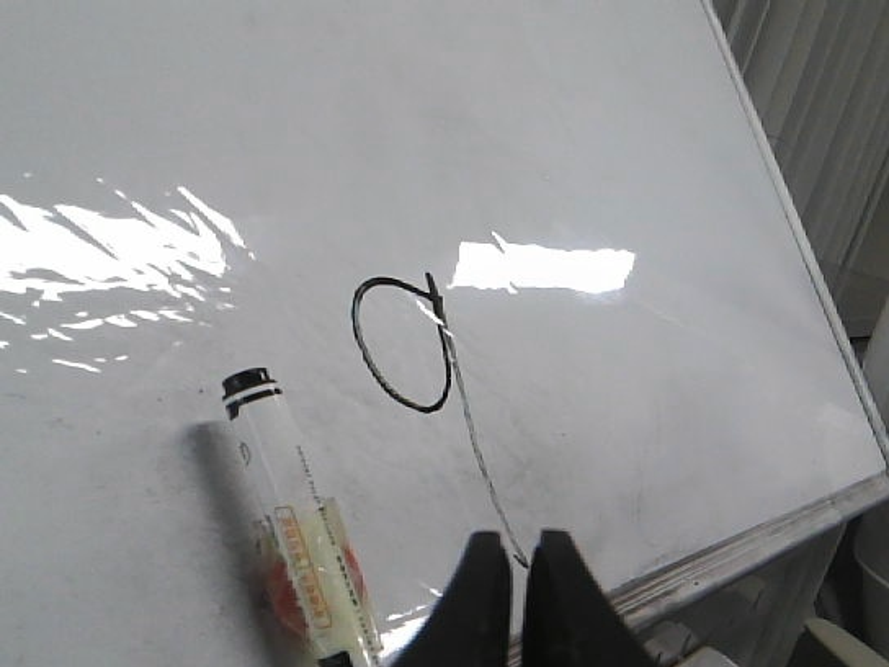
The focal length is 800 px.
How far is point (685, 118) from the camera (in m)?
0.578
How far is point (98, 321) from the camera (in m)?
0.221
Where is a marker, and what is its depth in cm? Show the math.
Position in the image: (339, 625)
Opposite edges: (277, 547), (334, 526)
Apparent size = √((334 - 277)² + (547 - 526)²) = 61 px
Real size ≈ 1.6 cm
Distance = focal length × real size / apparent size = 800 × 1.6 / 61 = 21.0 cm
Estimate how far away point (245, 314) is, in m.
0.254
